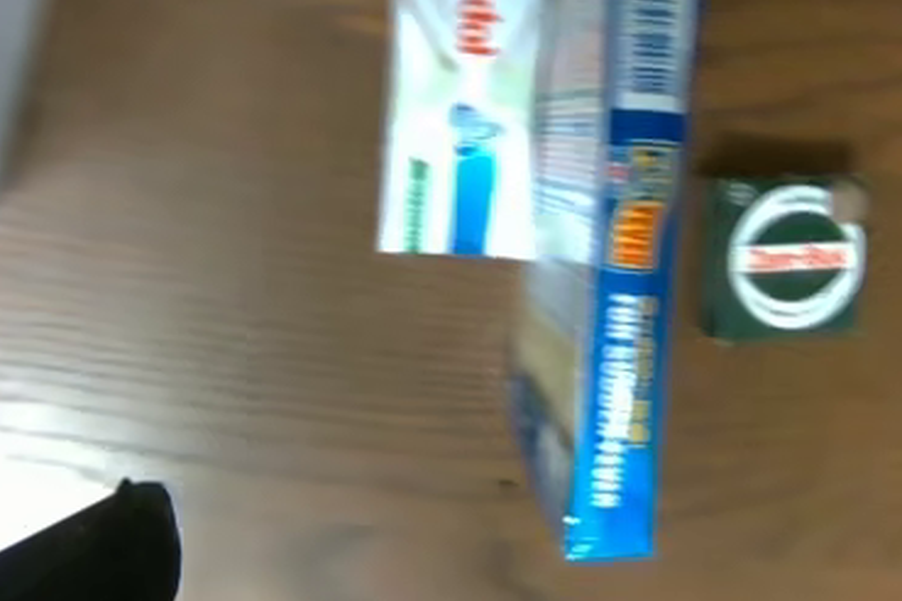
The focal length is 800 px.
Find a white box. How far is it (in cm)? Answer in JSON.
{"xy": [473, 69], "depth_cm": 25.6}
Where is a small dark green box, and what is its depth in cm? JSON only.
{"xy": [788, 262], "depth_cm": 30.5}
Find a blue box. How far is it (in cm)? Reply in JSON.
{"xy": [612, 243], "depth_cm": 20.2}
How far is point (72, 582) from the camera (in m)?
0.075
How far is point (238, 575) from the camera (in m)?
0.291
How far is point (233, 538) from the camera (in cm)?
28.9
